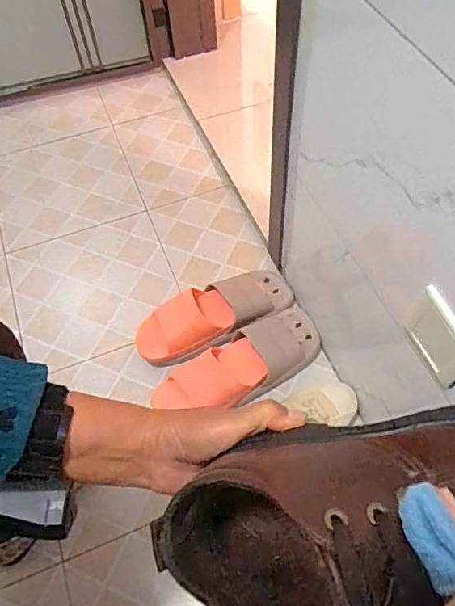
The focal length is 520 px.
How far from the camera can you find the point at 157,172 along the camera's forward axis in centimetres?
116.0

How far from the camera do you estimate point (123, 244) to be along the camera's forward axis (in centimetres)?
106.4

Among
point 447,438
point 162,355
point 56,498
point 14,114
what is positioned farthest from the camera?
point 14,114

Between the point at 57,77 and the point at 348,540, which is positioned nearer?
the point at 348,540

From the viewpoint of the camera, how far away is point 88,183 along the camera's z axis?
1.15 meters

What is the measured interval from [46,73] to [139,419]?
3.830 feet

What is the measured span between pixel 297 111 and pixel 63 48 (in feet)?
2.70

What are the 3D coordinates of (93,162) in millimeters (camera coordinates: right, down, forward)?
(-302, -318, 1177)

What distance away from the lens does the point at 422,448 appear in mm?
301

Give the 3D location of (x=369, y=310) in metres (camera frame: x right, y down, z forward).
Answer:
(0.251, 0.013, 0.917)

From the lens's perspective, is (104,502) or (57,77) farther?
(57,77)

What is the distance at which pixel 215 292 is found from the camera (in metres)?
0.93

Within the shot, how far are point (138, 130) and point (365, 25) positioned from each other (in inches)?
30.28

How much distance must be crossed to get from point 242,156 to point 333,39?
618 mm

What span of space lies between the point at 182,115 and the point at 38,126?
0.35 meters

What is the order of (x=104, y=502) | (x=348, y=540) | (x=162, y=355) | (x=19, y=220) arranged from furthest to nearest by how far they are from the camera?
(x=19, y=220)
(x=162, y=355)
(x=104, y=502)
(x=348, y=540)

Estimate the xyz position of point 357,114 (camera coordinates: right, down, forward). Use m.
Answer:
(0.167, -0.243, 0.658)

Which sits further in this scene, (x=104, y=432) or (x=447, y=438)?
(x=104, y=432)

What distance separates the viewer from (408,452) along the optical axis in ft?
0.98

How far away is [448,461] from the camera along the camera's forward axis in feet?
0.96

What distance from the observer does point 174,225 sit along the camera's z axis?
108.8cm

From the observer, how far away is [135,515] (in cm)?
79.1

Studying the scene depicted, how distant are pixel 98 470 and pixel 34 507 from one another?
0.05 m
